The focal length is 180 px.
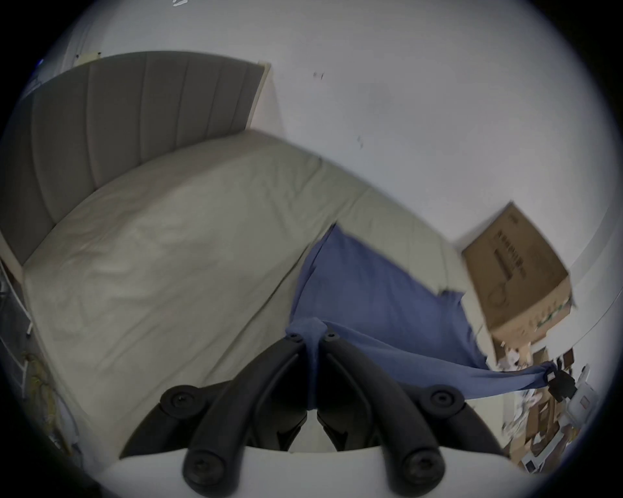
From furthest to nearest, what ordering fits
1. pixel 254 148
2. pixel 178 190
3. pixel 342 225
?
pixel 254 148, pixel 342 225, pixel 178 190

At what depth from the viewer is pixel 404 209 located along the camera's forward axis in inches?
33.42

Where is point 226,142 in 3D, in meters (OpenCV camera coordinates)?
(-0.339, -0.430, 0.608)

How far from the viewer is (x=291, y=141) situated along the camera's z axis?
86.0cm

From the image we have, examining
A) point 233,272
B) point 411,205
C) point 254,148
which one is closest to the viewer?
point 233,272

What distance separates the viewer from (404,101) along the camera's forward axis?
0.59 m

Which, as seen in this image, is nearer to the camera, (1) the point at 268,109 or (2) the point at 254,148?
(2) the point at 254,148

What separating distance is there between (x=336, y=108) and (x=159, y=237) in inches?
34.56

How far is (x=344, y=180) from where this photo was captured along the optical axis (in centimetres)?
75.7

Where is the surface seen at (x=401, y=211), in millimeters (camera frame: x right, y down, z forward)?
(428, -186, 808)

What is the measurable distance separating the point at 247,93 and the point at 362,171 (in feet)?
2.28

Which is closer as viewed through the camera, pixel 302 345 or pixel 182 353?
pixel 302 345

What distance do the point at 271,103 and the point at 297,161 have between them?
42.8cm

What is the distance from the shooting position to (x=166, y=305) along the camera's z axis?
0.21 m

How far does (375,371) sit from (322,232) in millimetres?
402

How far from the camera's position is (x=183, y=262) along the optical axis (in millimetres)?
265

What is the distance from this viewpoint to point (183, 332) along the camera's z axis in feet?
0.66

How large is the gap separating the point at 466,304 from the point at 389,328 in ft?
1.70

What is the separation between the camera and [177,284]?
0.784 ft

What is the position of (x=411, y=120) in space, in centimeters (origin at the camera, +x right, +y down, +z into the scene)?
(46.1, -60.2, 63.6)

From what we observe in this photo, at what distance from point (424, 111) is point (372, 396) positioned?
100.1 cm

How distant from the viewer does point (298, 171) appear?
2.075ft

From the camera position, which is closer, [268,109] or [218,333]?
[218,333]
